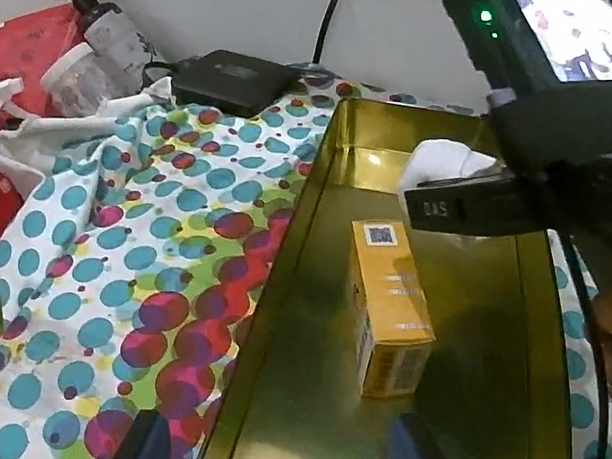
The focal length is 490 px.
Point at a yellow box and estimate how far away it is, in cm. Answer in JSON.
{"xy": [395, 317], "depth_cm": 22.4}
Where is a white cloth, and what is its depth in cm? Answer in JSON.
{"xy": [96, 249], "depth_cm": 34.4}
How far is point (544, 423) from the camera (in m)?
0.21
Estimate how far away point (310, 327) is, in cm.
28.4
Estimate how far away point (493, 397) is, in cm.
24.6
